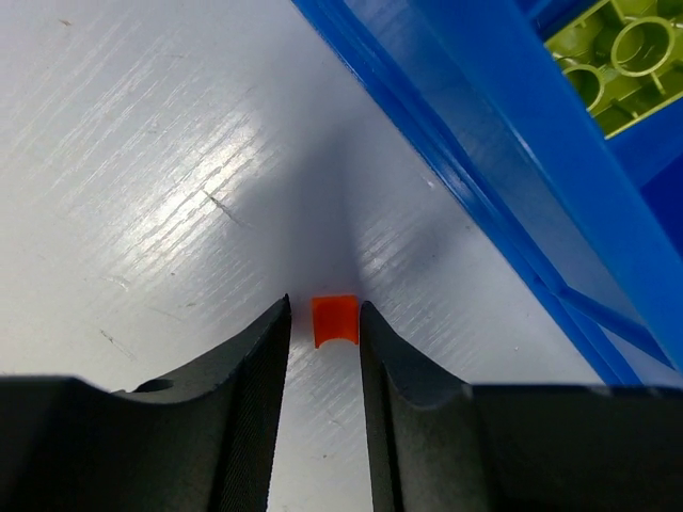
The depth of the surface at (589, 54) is 10.7 centimetres.
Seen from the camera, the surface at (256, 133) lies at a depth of 13.5 centimetres.
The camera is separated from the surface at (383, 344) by 10.3 centimetres.
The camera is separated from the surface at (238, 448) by 8.4 centimetres.
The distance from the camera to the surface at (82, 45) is 12.3 centimetres.
